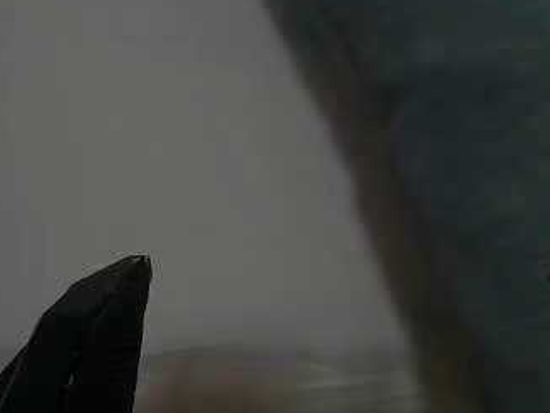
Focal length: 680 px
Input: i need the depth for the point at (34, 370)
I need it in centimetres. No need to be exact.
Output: 8 centimetres
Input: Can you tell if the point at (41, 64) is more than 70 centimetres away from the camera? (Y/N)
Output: N
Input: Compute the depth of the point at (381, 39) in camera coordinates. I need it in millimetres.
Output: 217 millimetres
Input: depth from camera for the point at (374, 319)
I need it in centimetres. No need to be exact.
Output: 29 centimetres
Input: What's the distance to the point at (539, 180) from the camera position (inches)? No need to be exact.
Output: 7 inches
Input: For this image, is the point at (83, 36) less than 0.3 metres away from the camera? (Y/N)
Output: N
